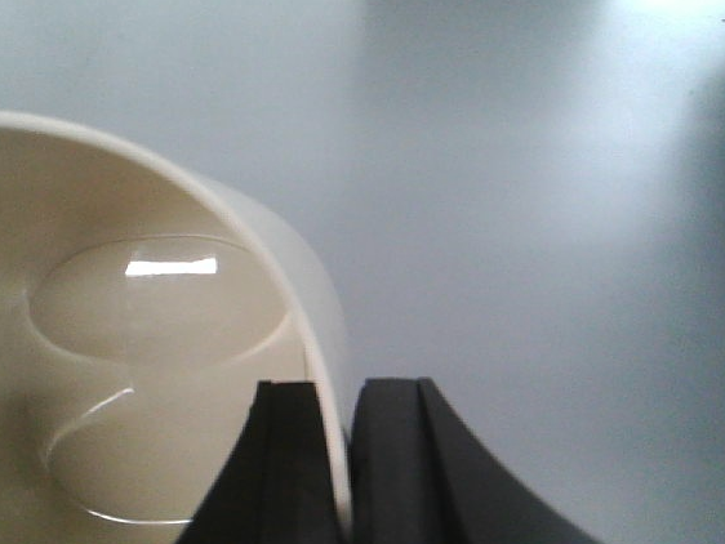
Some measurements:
<question>Please tell me the depth of the glossy white bin at x=111, y=389 as seen from the camera.</question>
<answer>About 17.3 centimetres from the camera.</answer>
<question>Along the viewing direction, how far away is the point at x=231, y=200?</question>
<answer>It's about 14.8 centimetres away.</answer>
<question>how far is the glossy white bin at x=111, y=389 from the point at x=111, y=254 in real life</question>
<answer>Best guess: 3.7 centimetres.</answer>
<question>Compared with the point at x=390, y=410, is the point at x=111, y=254 closer to the camera? (Y/N)</question>
<answer>N</answer>
<question>Find the distance between the point at x=134, y=295 and the camera.</question>
<answer>About 17.0 centimetres from the camera.</answer>
<question>Give the depth of the point at x=10, y=324 relative to the camera.</question>
<answer>Approximately 16.4 centimetres.</answer>
